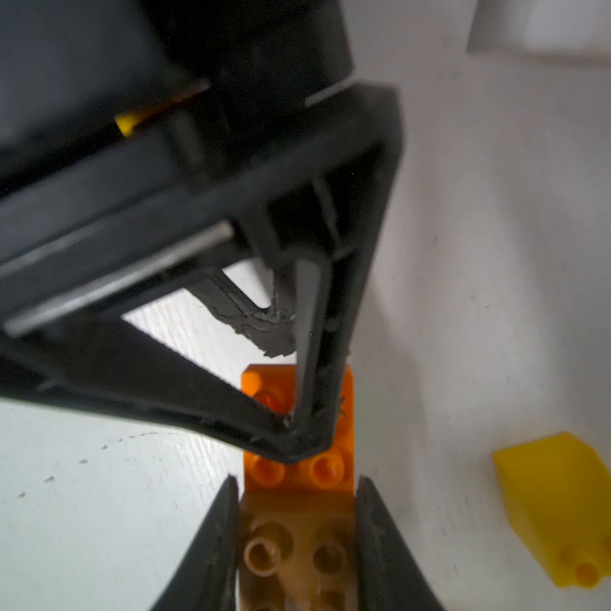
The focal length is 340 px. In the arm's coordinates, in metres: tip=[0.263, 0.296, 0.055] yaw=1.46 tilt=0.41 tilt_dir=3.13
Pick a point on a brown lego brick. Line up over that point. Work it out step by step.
Brown lego brick: at (294, 550)
Spot straight below the gripper: (294, 499)
Gap right in the picture ≈ 0.000 m
Gap up in the picture ≈ -0.006 m
Picture right, in the arm's axes = (cos(yaw), sin(yaw)) = (cos(1.46), sin(1.46)) = (0.111, 0.994)
Picture up, in the arm's axes = (-sin(yaw), cos(yaw)) = (-0.994, 0.111)
Move = gap right · picture right + gap up · picture up = 0.000 · (0.111, 0.994) + (-0.006) · (-0.994, 0.111) = (0.006, -0.001) m
Target = tip + move = (0.263, 0.296) + (0.006, -0.001) = (0.269, 0.295) m
Length of the move = √(0.006² + (-0.001)²) = 0.006 m
Lined up before moving (within 0.02 m)? 0.006 < 0.02, so yes
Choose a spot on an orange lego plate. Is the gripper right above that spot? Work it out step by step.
Orange lego plate: at (323, 471)
Spot straight below the gripper: (294, 499)
Gap right in the picture ≈ 0.007 m
Gap up in the picture ≈ 0.008 m
Picture right, in the arm's axes = (cos(yaw), sin(yaw)) = (cos(1.46), sin(1.46)) = (0.111, 0.994)
Picture up, in the arm's axes = (-sin(yaw), cos(yaw)) = (-0.994, 0.111)
Move = gap right · picture right + gap up · picture up = 0.007 · (0.111, 0.994) + 0.008 · (-0.994, 0.111) = (-0.007, 0.008) m
Target = tip + move = (0.263, 0.296) + (-0.007, 0.008) = (0.256, 0.304) m
Length of the move = √((-0.007)² + 0.008²) = 0.011 m
Lined up (within 0.02 m)? 0.011 < 0.02, so yes
